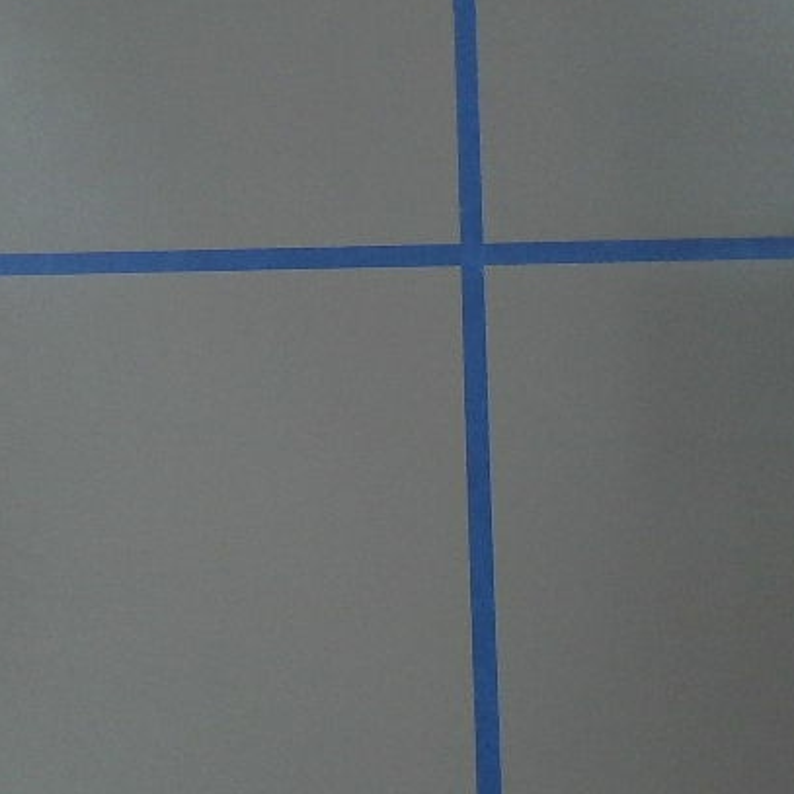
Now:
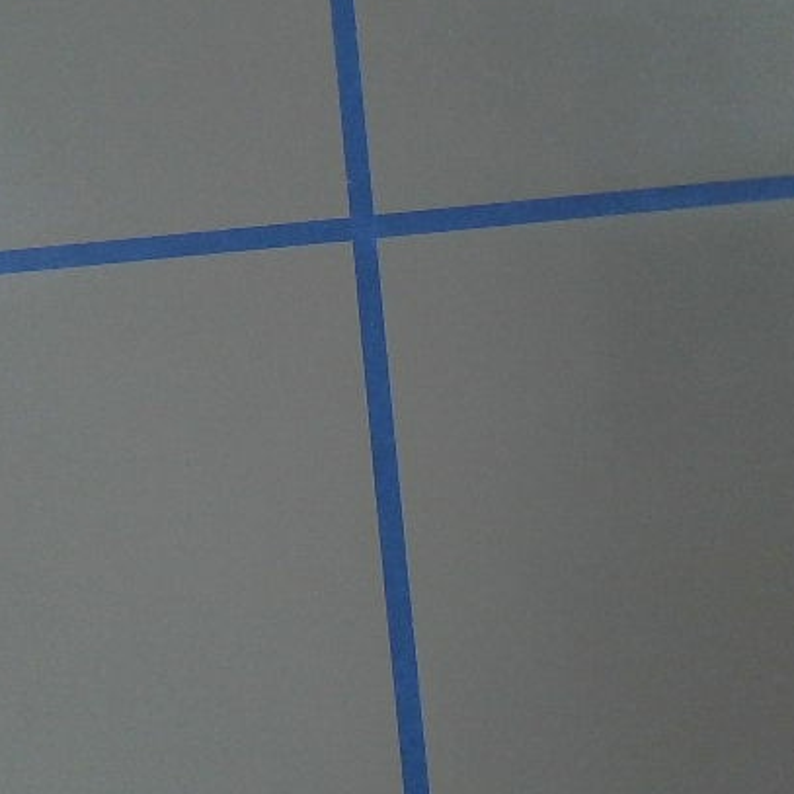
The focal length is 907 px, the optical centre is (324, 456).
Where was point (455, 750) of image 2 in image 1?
[528, 758]
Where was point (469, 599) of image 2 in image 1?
[551, 614]
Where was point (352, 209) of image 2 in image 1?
[462, 236]
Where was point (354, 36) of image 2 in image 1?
[475, 75]
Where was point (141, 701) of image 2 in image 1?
[230, 688]
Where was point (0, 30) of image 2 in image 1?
[142, 45]
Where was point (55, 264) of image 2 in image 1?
[178, 267]
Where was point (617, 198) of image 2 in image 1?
[715, 244]
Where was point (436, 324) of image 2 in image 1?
[535, 350]
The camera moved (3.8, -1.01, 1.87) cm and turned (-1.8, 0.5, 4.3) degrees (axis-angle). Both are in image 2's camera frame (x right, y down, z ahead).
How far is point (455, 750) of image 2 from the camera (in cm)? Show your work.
In image 1: (528, 758)
Lens distortion: small
Corrected for the turn = (528, 758) rotated by (1.8, -0.5, -4.3) degrees = (539, 711)
Parallax in x = 539 - 455 = 84 px
Pixels from centre = 539 - 324 = 215 px
Depth = (focal length * move right - pixels from centre * move ahead) / parallax = (907 * 3.8 - 215 * 1.87) / 84 = (3446.6 - 402.05) / 84 = 3044.55 / 84 = 36.2 cm
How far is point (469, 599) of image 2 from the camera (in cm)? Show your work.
In image 1: (551, 614)
Lens distortion: small
Corrected for the turn = (551, 614) rotated by (1.8, -0.5, -4.3) degrees = (552, 567)
Parallax in x = 552 - 469 = 83 px
Pixels from centre = 552 - 324 = 228 px
Depth = (focal length * move right - pixels from centre * move ahead) / parallax = (907 * 3.8 - 228 * 1.87) / 83 = (3446.6 - 426.36) / 83 = 3020.24 / 83 = 36.4 cm
